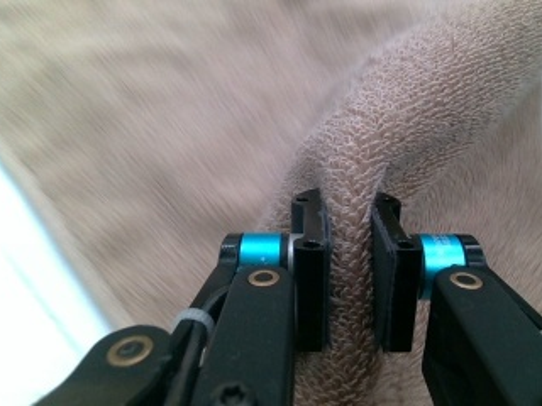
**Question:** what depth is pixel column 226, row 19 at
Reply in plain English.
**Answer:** Pixel column 226, row 19 has a depth from the camera of 234 millimeters.

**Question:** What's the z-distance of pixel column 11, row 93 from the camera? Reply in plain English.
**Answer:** The estimated depth of pixel column 11, row 93 from the camera is 207 millimeters.

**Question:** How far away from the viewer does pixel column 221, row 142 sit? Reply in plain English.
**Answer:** The z-distance from the camera to pixel column 221, row 142 is 185 millimeters.

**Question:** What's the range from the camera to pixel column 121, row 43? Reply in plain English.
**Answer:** Relative to the camera, pixel column 121, row 43 sits at a depth of 227 millimeters.

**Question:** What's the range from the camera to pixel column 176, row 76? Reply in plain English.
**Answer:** The camera depth at pixel column 176, row 76 is 211 millimeters.

